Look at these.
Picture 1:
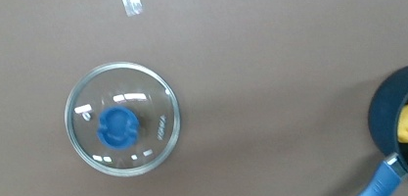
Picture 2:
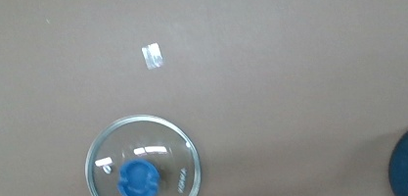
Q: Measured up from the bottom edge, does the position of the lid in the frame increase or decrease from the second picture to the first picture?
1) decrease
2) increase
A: 2)
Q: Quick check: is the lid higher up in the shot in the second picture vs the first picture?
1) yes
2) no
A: 2)
